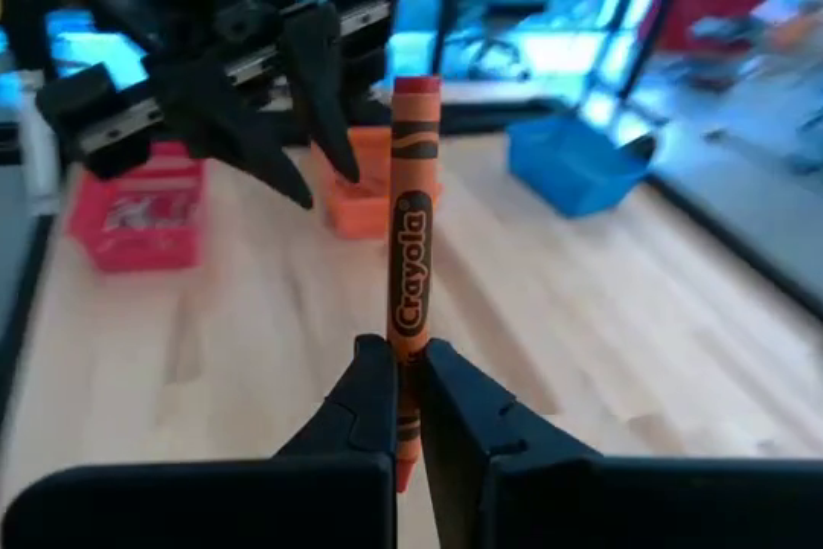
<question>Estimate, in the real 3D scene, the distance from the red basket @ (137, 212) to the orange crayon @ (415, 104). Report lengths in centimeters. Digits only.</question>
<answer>49.3</answer>
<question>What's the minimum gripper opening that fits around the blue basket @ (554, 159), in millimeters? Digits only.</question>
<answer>160</answer>
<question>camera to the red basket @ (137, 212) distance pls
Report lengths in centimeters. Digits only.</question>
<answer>50.8</answer>
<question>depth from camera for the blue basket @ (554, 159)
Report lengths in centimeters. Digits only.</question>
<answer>58.9</answer>
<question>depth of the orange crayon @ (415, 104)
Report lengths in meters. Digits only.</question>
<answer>0.083</answer>
